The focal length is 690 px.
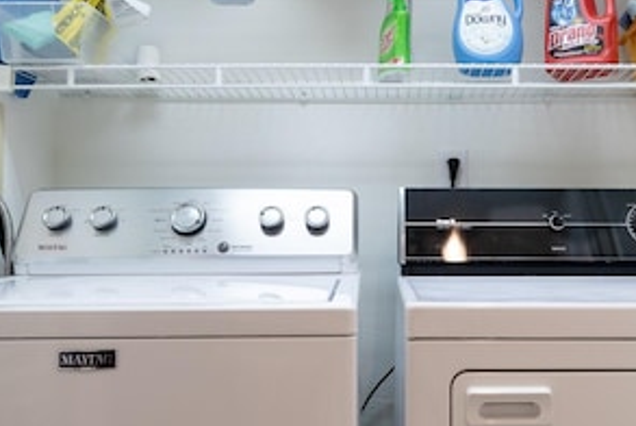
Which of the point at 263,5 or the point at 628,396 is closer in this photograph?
the point at 628,396

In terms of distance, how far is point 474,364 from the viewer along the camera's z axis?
927 mm

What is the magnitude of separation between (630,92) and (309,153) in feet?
2.96

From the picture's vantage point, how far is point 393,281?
6.16 ft

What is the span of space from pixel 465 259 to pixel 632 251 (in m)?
0.40

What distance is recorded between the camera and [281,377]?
0.92 metres

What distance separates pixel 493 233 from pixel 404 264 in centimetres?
22

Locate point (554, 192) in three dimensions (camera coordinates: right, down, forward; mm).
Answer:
(579, -51, 1635)

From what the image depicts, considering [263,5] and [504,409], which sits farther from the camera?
[263,5]

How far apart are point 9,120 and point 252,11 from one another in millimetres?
683

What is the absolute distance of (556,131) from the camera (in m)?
1.91

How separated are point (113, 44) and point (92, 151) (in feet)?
0.96

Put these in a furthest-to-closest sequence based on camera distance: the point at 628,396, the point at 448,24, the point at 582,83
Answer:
the point at 448,24 > the point at 582,83 > the point at 628,396

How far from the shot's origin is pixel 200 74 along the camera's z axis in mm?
1889

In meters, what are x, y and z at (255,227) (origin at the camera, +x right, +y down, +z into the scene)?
(-0.14, 0.04, 1.69)

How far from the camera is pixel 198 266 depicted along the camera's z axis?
5.41 feet

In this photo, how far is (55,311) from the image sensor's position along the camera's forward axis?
98 cm

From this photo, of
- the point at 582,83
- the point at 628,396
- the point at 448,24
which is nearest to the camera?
the point at 628,396

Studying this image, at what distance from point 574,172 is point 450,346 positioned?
3.71 feet

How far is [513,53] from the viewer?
165cm

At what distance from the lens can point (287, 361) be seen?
925 mm

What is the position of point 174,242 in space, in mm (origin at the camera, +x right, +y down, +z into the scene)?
(-321, 76, 1684)

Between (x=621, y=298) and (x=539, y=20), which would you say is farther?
(x=539, y=20)
